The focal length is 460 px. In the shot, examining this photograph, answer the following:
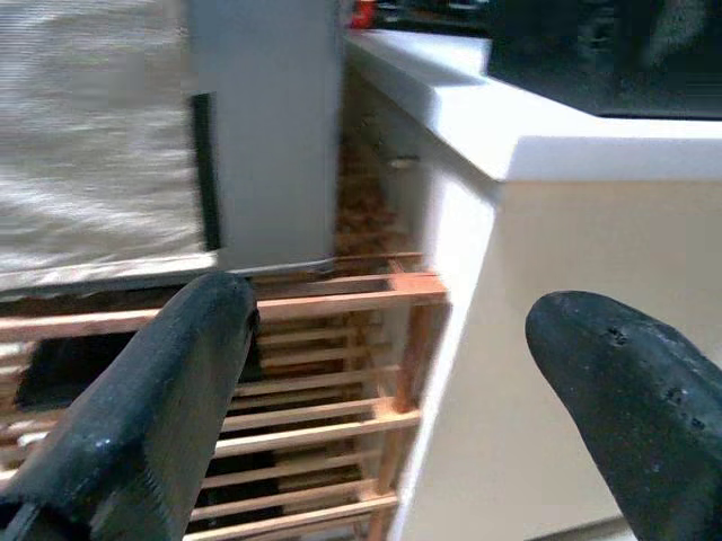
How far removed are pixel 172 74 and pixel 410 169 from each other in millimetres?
254

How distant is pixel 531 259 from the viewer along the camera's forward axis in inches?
15.36

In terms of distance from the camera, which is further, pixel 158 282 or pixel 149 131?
pixel 158 282

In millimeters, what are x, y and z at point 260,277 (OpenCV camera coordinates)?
(-91, 10, 411)

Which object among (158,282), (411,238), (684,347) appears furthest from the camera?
(411,238)

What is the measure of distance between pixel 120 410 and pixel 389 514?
2.454ft

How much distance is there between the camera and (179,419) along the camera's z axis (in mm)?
66

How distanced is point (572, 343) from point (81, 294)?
375 millimetres

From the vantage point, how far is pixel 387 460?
2.033ft

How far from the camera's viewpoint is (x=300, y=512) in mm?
713

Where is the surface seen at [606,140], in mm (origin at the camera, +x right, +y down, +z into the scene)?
(179, -93, 332)

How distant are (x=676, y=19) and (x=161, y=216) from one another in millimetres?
397

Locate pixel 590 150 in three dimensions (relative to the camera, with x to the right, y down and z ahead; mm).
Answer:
(168, -86, 334)

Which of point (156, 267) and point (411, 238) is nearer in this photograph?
point (156, 267)

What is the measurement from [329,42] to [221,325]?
0.286 m

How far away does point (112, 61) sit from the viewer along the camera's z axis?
268 mm

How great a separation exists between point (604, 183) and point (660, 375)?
1.096ft

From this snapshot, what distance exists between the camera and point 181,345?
6.9 centimetres

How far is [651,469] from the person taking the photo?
0.224ft

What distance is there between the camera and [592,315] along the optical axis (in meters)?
0.080

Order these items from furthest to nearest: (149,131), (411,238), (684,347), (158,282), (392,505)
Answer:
(392,505), (411,238), (158,282), (149,131), (684,347)

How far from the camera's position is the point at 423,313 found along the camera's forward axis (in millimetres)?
448

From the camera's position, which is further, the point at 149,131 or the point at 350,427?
the point at 350,427
